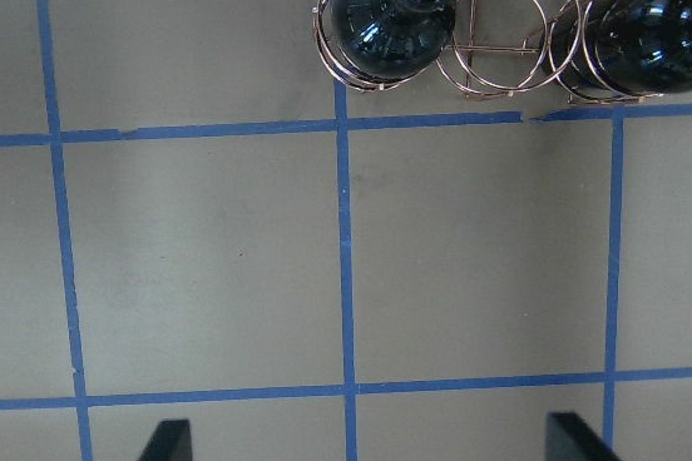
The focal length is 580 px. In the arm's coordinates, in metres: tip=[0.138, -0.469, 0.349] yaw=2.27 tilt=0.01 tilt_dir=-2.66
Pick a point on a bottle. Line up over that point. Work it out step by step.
Bottle: at (409, 34)
Spot straight below the gripper: (335, 247)
Error right in the image ≈ 0.036 m
Error up in the image ≈ 0.141 m
Image right, in the arm's axes = (cos(yaw), sin(yaw)) = (cos(2.27), sin(2.27)) = (-0.644, 0.765)
Image up, in the arm's axes = (-sin(yaw), cos(yaw)) = (-0.765, -0.644)
Move = error right · image right + error up · image up = 0.036 · (-0.644, 0.765) + 0.141 · (-0.765, -0.644) = (-0.131, -0.063) m
Goal = tip + move = (0.138, -0.469) + (-0.131, -0.063) = (0.007, -0.532) m
Distance to move = √((-0.131)² + (-0.063)²) = 0.145 m
Already lined up (within 0.02 m)? 0.145 ≥ 0.02, so no
